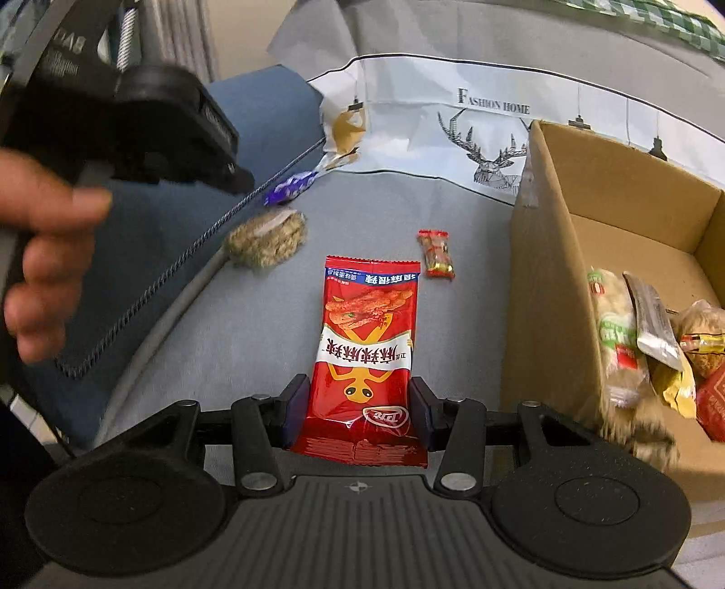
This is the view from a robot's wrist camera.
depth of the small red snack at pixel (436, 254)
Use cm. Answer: 31.4 cm
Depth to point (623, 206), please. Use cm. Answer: 29.4 cm
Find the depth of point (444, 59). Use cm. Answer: 44.9 cm
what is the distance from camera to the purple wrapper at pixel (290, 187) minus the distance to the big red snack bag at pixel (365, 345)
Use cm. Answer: 24.4 cm
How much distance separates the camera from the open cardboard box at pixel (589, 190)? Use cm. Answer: 30.4 cm
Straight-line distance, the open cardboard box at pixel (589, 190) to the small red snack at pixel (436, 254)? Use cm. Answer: 20.6 cm
